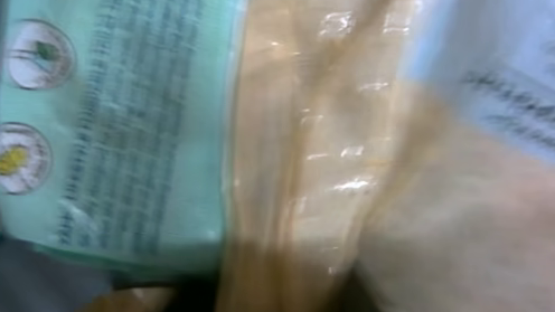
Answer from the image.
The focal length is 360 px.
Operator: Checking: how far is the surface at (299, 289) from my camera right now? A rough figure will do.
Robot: ~0.08 meters
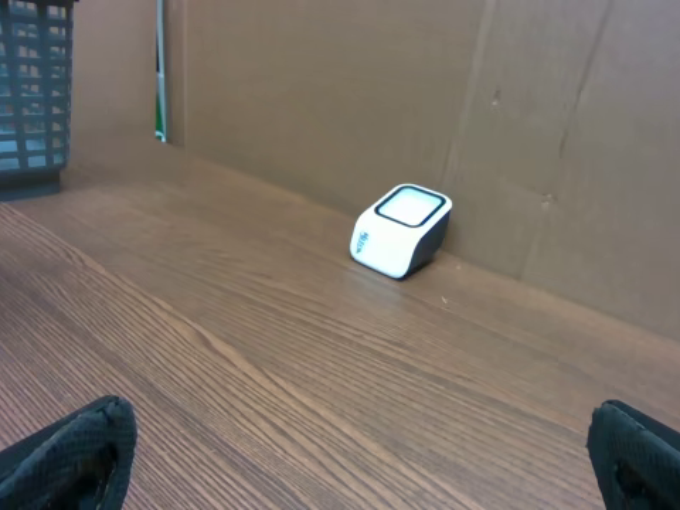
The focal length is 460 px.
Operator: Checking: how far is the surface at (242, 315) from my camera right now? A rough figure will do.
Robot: ~0.46 meters
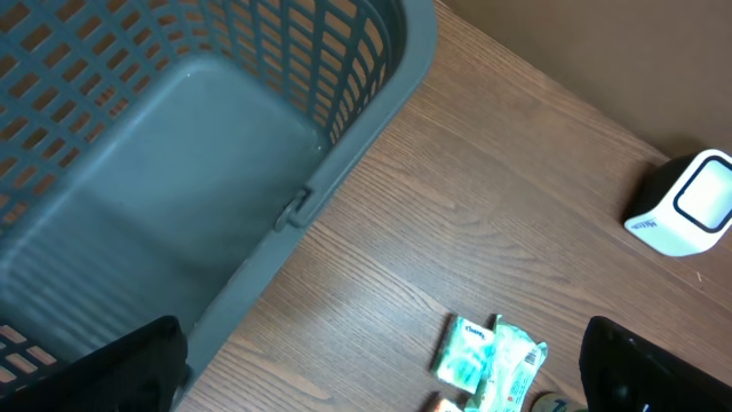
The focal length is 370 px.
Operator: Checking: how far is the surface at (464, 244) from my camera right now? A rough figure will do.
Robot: ~0.49 meters
